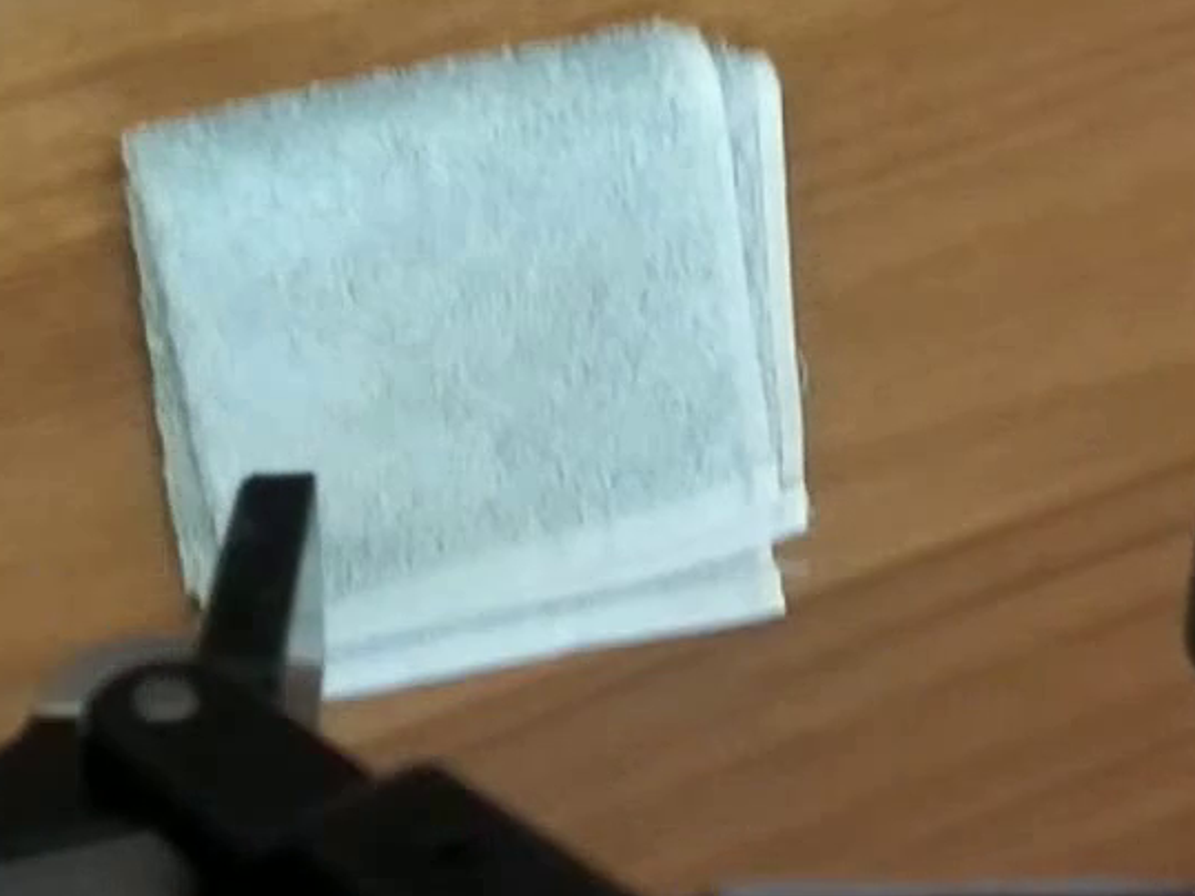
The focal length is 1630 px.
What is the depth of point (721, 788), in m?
0.526
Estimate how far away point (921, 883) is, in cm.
55.0
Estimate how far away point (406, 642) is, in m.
0.479
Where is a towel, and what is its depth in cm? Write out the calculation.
Location: (482, 327)
Opposite edges: (155, 423), (792, 307)
Apparent span = sqrt((792 - 155)^2 + (423 - 307)^2) = 647 px
Actual span: about 18.7 cm
Depth = focal length * actual span / apparent span = 1630 * 18.7 / 647 = 47.1 cm
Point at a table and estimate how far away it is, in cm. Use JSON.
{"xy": [1125, 100], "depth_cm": 48.8}
